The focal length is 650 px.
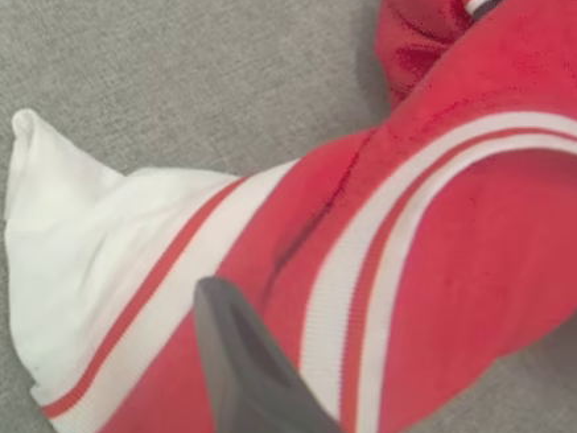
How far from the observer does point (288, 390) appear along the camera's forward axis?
0.267 feet

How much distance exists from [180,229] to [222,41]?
9.9 cm

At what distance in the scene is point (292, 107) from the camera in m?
0.228

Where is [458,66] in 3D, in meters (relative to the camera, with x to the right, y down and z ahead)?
(0.039, -0.035, 0.173)

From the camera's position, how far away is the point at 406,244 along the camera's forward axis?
146 mm

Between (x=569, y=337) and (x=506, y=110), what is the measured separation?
0.099 metres

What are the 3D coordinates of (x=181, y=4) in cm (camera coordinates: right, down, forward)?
(-3.7, -7.6, 23.3)

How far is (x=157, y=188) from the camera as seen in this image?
0.169 metres

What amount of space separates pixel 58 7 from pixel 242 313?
0.536ft

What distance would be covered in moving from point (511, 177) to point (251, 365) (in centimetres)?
9.4

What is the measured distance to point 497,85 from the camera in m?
0.170

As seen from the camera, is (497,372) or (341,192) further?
(497,372)

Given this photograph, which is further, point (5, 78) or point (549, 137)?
point (5, 78)

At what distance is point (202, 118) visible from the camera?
21.2 cm

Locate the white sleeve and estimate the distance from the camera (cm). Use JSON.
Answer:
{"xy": [82, 244], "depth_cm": 16.1}

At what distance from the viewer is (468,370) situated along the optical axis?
14.8cm

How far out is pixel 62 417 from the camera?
0.147 metres

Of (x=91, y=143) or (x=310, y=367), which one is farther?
(x=91, y=143)
